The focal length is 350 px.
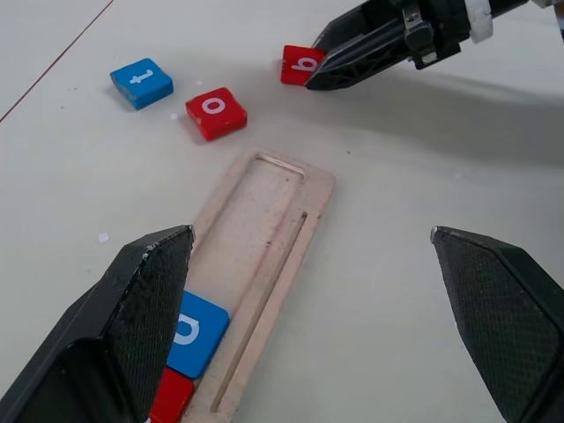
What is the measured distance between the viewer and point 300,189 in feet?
0.649

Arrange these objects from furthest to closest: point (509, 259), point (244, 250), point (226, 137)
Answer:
1. point (226, 137)
2. point (244, 250)
3. point (509, 259)

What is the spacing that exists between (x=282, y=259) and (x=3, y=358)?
12.6 cm

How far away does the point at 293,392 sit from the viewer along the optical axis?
0.486 ft

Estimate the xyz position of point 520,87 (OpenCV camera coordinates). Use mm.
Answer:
(183, -97, 264)

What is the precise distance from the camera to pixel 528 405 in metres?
0.064

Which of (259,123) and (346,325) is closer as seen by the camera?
(346,325)

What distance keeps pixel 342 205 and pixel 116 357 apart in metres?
0.154

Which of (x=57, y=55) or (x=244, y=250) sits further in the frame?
(x=57, y=55)

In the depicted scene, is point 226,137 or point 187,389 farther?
point 226,137

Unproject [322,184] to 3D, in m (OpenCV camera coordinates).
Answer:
(0.024, -0.017, 0.202)

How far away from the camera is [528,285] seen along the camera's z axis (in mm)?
65

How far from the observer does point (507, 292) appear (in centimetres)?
7.0

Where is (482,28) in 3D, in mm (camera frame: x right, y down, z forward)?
(109, -101, 186)

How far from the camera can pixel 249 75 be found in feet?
0.791

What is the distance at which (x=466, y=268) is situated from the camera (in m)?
0.085

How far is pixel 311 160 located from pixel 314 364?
0.374 feet

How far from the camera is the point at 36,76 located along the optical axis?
0.229 m

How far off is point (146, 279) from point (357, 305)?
0.123 meters

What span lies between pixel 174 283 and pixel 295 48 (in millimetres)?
218

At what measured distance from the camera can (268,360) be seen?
15.4 cm

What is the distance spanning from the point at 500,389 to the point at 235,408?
0.343ft

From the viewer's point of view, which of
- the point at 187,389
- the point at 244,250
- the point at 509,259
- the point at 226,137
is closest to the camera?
the point at 509,259
